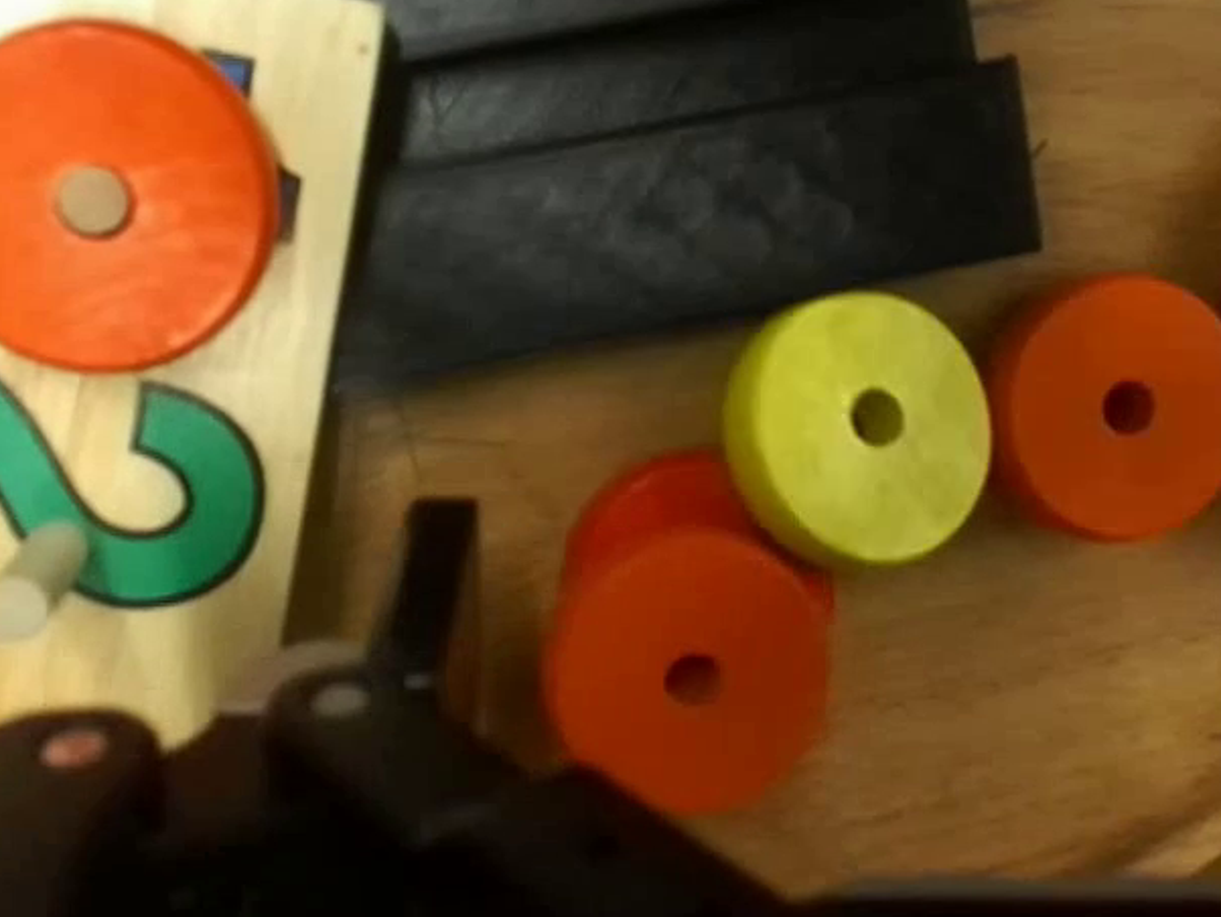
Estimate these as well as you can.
If this shot were printed on clear film and looked at from the front, would the yellow disc at pixel x=854, y=396 appear on the right or left of the orange disc at pixel x=88, y=128? right
Would turning the camera left swing it toward or away from the orange disc at pixel x=88, y=128? toward
After spinning the image half a turn, is the yellow disc at pixel x=854, y=396 on the left-hand side? yes
